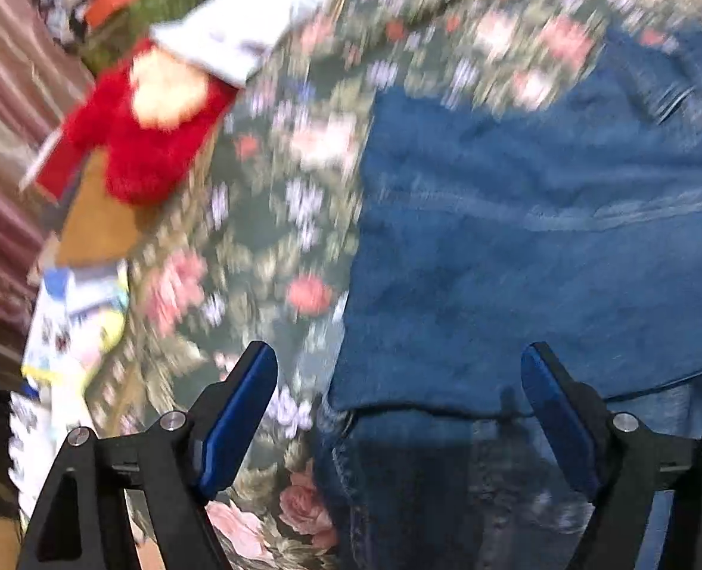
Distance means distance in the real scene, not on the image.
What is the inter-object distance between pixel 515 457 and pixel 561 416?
9.9cm

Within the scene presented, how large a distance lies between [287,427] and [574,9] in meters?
0.415

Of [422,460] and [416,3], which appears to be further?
[416,3]

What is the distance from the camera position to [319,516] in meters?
0.169

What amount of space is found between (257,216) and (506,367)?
16.4cm

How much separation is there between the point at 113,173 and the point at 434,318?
37.2cm

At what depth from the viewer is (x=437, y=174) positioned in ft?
0.662

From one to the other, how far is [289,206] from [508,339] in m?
0.146

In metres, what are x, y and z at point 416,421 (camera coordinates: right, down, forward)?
(0.030, 0.067, 0.168)

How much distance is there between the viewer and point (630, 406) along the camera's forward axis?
141 millimetres

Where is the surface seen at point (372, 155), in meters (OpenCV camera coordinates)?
(0.012, -0.077, 0.210)

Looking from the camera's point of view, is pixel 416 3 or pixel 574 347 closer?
pixel 574 347

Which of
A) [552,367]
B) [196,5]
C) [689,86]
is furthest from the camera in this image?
[196,5]

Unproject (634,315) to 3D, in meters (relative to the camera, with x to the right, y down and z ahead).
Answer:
(0.151, 0.021, 0.155)

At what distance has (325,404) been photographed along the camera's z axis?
169mm

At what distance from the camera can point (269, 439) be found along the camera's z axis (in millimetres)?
172

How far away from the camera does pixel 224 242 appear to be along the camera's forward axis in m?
0.214

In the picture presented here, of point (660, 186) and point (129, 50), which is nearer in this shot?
point (660, 186)

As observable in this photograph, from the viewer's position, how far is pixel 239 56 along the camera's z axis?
37.6cm

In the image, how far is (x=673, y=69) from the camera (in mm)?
165

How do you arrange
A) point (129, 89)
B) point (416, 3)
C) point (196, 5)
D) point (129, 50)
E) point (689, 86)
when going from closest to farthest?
point (689, 86)
point (416, 3)
point (129, 89)
point (129, 50)
point (196, 5)

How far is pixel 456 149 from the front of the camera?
208 millimetres

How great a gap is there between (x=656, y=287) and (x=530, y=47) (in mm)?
238
